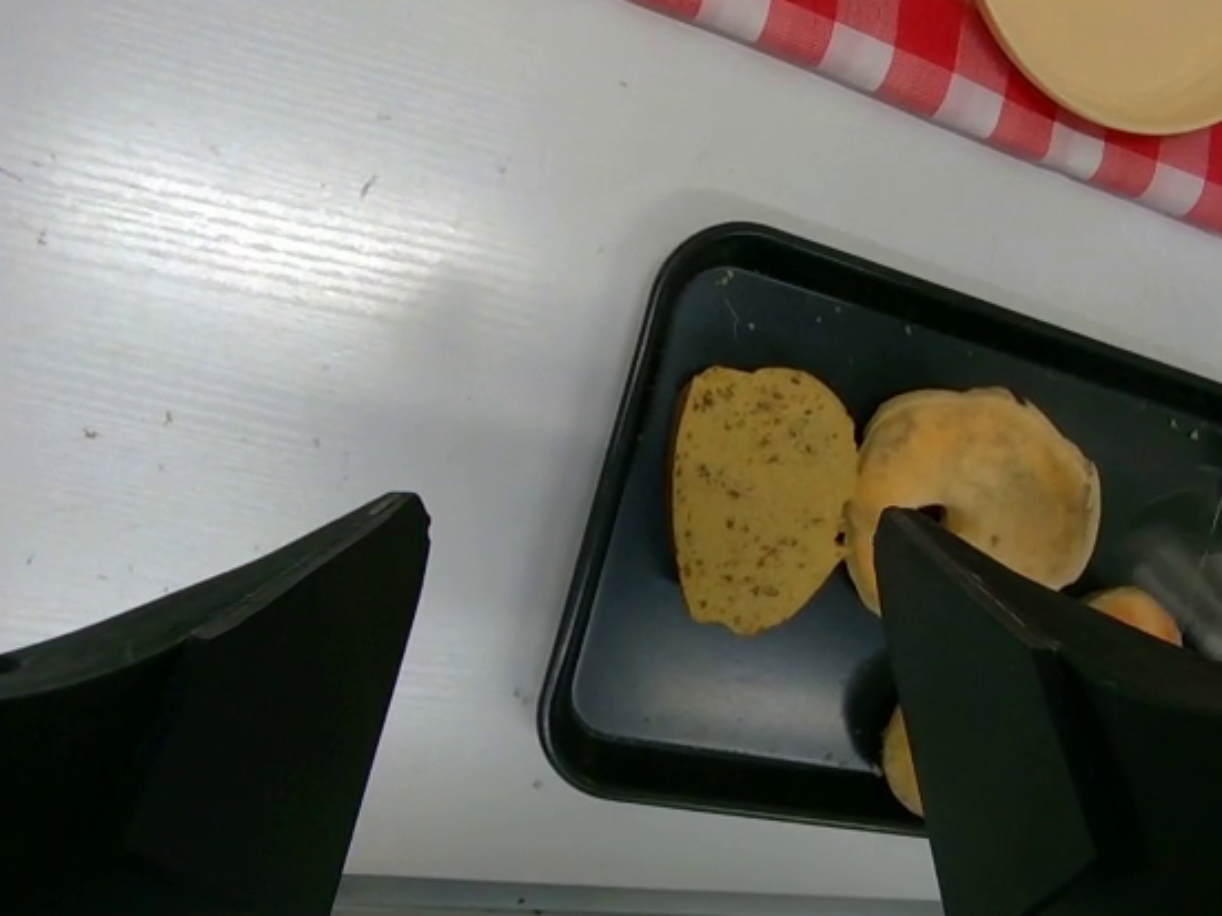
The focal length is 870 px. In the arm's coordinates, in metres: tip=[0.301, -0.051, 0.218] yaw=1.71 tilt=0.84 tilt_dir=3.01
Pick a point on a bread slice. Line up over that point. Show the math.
Bread slice: pixel (761, 455)
Where the gripper would land: (517, 417)
Offset right in the picture ≈ 0.095 m
Offset up in the picture ≈ -0.014 m
Picture right, in the arm's axes = (cos(yaw), sin(yaw)) = (cos(1.71), sin(1.71)) = (-0.139, 0.990)
Picture up, in the arm's axes = (-sin(yaw), cos(yaw)) = (-0.990, -0.139)
Move = offset right · picture right + offset up · picture up = 0.095 · (-0.139, 0.990) + (-0.014) · (-0.990, -0.139) = (0.001, 0.096) m
Goal = tip + move = (0.301, -0.051) + (0.001, 0.096) = (0.302, 0.045) m
Distance to move = √(0.001² + 0.096²) = 0.096 m
Lined up already (within 0.02 m)? 0.096 ≥ 0.02, so no
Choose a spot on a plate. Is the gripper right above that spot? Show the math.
Plate: pixel (1156, 18)
Where the gripper would land: (517, 417)
Offset right in the picture ≈ 0.285 m
Offset up in the picture ≈ 0.179 m
Picture right, in the arm's axes = (cos(yaw), sin(yaw)) = (cos(1.71), sin(1.71)) = (-0.139, 0.990)
Picture up, in the arm's axes = (-sin(yaw), cos(yaw)) = (-0.990, -0.139)
Move = offset right · picture right + offset up · picture up = 0.285 · (-0.139, 0.990) + 0.179 · (-0.990, -0.139) = (-0.217, 0.257) m
Goal = tip + move = (0.301, -0.051) + (-0.217, 0.257) = (0.084, 0.206) m
Distance to move = √((-0.217)² + 0.257²) = 0.336 m
Lined up (within 0.02 m)? 0.336 ≥ 0.02, so no
